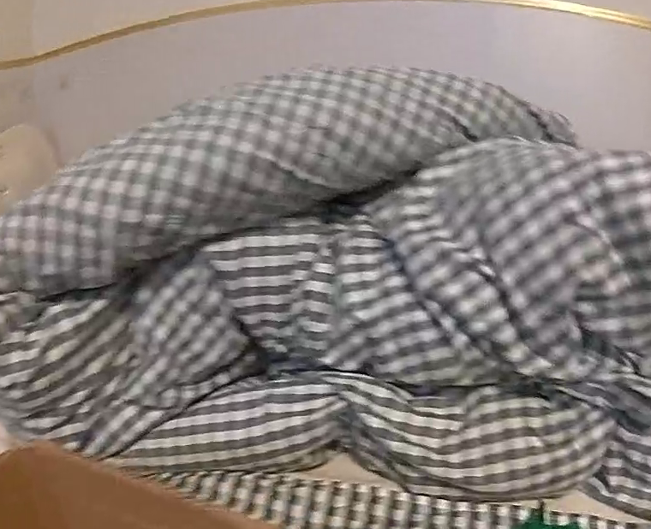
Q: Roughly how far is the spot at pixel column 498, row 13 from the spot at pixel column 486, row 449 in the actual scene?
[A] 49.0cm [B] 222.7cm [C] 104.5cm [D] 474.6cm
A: C
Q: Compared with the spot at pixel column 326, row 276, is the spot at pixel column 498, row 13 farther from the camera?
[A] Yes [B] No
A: A
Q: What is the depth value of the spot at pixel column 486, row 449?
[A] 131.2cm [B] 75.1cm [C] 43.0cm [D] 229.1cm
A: C
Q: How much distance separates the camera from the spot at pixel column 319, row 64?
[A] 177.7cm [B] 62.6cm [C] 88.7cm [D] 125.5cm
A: D
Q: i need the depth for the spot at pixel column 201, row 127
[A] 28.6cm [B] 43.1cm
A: B
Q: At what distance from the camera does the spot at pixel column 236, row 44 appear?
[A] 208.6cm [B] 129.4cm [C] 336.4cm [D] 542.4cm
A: B
